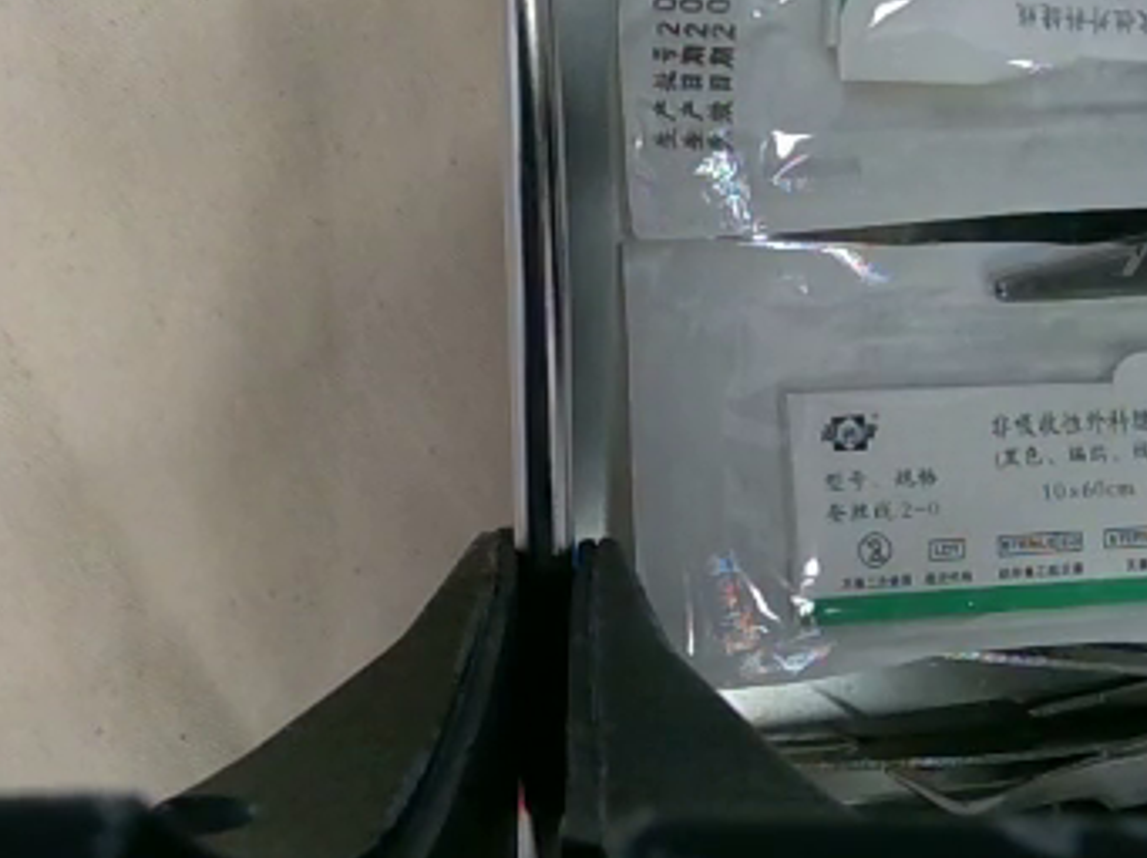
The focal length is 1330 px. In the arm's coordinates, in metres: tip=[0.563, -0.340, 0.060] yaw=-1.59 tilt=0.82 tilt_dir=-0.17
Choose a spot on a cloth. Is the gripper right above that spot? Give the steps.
Cloth: at (25, 277)
Going straight down, the gripper lands at: (543, 533)
Error right in the image ≈ -0.063 m
Error up in the image ≈ 0.032 m
Image right, in the arm's axes = (cos(yaw), sin(yaw)) = (cos(-1.59), sin(-1.59)) = (-0.019, -1.000)
Image up, in the arm's axes = (-sin(yaw), cos(yaw)) = (1.000, -0.019)
Move = error right × image right + error up × image up = -0.063 × (-0.019, -1.000) + 0.032 × (1.000, -0.019) = (0.033, 0.062) m
New position = tip + move = (0.563, -0.340) + (0.033, 0.062) = (0.596, -0.278) m
Length of the move = √(0.033² + 0.062²) = 0.070 m
Lined up (within 0.02 m)? 0.070 ≥ 0.02, so no
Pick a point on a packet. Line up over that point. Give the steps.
Packet: at (899, 466)
Going straight down, the gripper lands at: (543, 533)
Error right in the image ≈ 0.046 m
Error up in the image ≈ 0.009 m
Image right, in the arm's axes = (cos(yaw), sin(yaw)) = (cos(-1.59), sin(-1.59)) = (-0.019, -1.000)
Image up, in the arm's axes = (-sin(yaw), cos(yaw)) = (1.000, -0.019)
Move = error right × image right + error up × image up = 0.046 × (-0.019, -1.000) + 0.009 × (1.000, -0.019) = (0.008, -0.046) m
New position = tip + move = (0.563, -0.340) + (0.008, -0.046) = (0.571, -0.386) m
Length of the move = √(0.008² + (-0.046)²) = 0.047 m
Lined up to begin with (within 0.02 m)? 0.047 ≥ 0.02, so no
